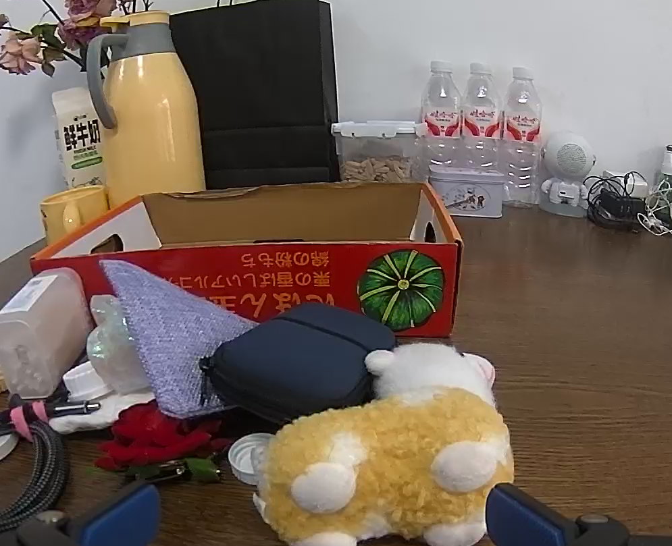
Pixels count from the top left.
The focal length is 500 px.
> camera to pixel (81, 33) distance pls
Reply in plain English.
The z-distance from the camera to pixel (81, 33) is 613 millimeters.
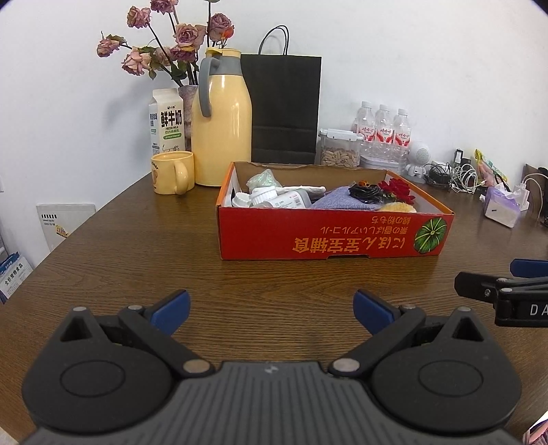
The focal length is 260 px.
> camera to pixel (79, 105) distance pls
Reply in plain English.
The z-distance from the camera to pixel (79, 105) is 667 millimeters.
